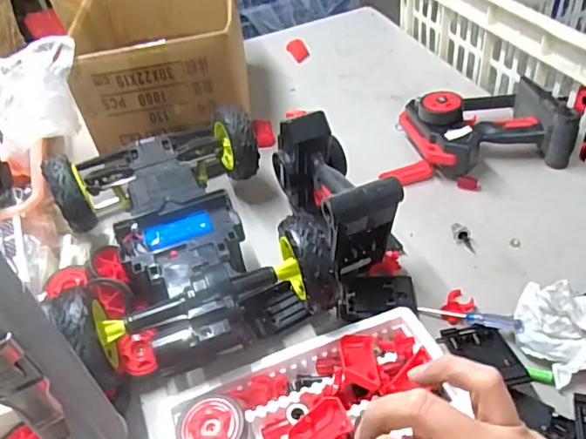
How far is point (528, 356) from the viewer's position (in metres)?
0.492

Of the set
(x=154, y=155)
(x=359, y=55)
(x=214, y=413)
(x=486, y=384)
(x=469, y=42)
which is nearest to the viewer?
(x=486, y=384)

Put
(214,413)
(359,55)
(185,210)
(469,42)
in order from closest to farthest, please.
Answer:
1. (214,413)
2. (185,210)
3. (469,42)
4. (359,55)

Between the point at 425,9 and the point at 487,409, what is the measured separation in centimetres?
89.3

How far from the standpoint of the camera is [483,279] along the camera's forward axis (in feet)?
1.876

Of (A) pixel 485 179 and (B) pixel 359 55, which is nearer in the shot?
(A) pixel 485 179

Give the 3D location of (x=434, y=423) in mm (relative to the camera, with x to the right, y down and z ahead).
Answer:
(60, 87, 220)

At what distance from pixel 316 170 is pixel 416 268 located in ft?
0.524

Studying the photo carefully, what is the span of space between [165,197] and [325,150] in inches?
7.57

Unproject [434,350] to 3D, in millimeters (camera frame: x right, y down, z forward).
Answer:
(129, 119, 468)

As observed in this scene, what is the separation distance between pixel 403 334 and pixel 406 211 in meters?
0.205

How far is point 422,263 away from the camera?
0.593 metres

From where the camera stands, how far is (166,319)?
1.514 ft

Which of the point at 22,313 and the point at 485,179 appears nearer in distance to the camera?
the point at 22,313

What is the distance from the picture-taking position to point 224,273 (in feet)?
1.576

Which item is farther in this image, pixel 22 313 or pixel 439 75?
pixel 439 75

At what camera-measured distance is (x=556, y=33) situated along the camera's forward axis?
0.673 metres

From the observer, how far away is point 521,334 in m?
0.497

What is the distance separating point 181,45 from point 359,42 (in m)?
0.451

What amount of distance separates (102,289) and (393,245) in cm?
32.8

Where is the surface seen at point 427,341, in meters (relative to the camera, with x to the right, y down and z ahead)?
(0.125, 0.113, 0.477)

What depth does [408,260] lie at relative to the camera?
597 mm

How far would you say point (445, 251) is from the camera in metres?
0.606
